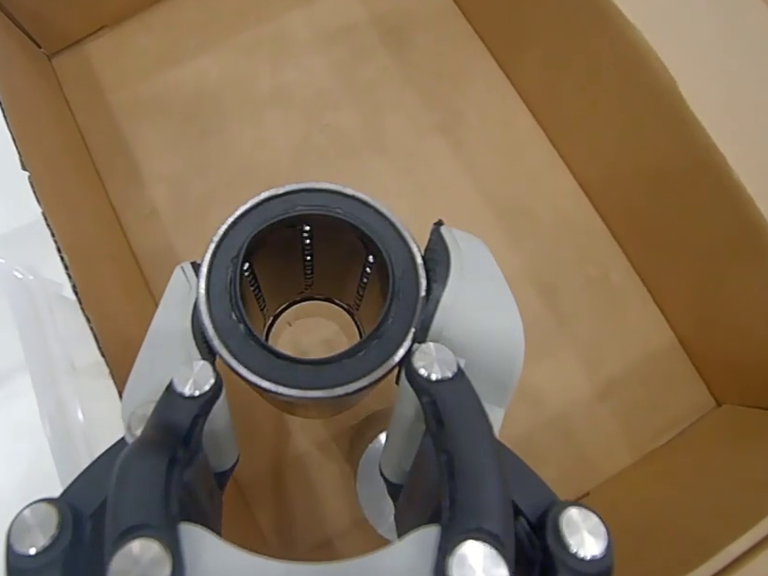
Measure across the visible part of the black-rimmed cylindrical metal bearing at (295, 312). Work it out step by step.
Real size: about 5.1 cm
Edges: (245, 379), (378, 205)
Size in pixels = sqrt((378 - 245)^2 + (379 - 205)^2) = 219 px
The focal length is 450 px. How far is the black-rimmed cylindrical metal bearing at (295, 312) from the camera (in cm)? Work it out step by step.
Depth = focal length * real size / size in pixels = 450 * 5.1 / 219 = 10.5 cm
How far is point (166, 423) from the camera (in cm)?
7.9
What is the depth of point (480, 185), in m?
0.208
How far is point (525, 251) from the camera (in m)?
0.201
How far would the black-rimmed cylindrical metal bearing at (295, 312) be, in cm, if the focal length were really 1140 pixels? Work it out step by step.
Depth = focal length * real size / size in pixels = 1140 * 5.1 / 219 = 26.5 cm
